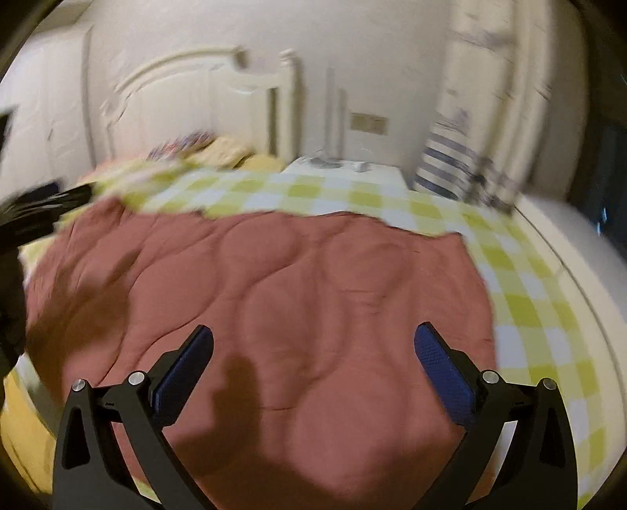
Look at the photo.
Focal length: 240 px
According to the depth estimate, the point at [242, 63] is 88.3 centimeters from the camera.
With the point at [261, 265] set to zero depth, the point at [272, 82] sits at 69.2 centimeters.
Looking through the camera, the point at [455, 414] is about 6.0 centimeters away.
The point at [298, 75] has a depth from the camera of 89.6 centimeters.
